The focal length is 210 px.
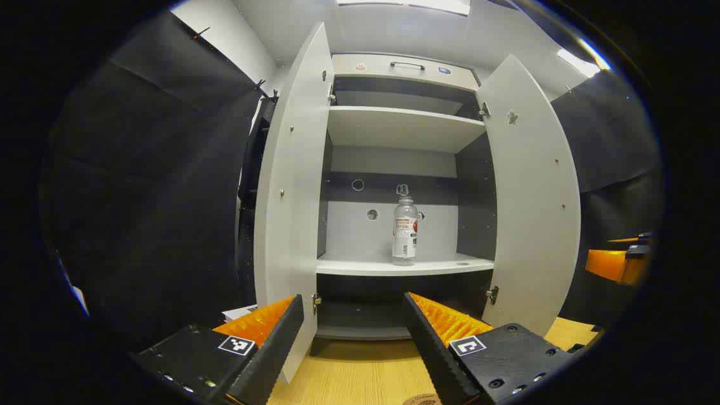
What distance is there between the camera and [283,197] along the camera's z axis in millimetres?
244

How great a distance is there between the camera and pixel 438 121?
0.54 m

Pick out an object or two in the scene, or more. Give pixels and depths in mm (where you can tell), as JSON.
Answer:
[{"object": "clear plastic bottle", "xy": [404, 230]}, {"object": "small round brown coaster", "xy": [422, 404]}, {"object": "pale grey cabinet", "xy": [404, 126], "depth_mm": 587}, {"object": "light wood tabletop", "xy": [363, 376]}]

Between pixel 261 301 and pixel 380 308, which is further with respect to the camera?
pixel 380 308

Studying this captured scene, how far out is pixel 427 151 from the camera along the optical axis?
2.429 ft

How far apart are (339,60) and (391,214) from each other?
658 mm

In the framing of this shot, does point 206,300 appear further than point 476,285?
Yes

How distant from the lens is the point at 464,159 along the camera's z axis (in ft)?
2.21

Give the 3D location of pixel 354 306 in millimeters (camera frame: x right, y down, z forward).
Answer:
(-17, 383, 586)

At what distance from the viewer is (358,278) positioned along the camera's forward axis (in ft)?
2.20

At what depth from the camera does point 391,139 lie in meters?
0.68

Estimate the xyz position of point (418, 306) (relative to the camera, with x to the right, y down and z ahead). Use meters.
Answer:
(0.041, 0.083, 0.123)

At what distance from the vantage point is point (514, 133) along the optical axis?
37.2 cm

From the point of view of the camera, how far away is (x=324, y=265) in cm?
45.8

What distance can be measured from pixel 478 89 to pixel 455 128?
20.0 cm

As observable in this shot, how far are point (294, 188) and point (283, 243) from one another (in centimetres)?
9.2

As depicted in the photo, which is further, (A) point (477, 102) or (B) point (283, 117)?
(A) point (477, 102)

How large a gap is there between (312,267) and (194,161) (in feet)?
2.36
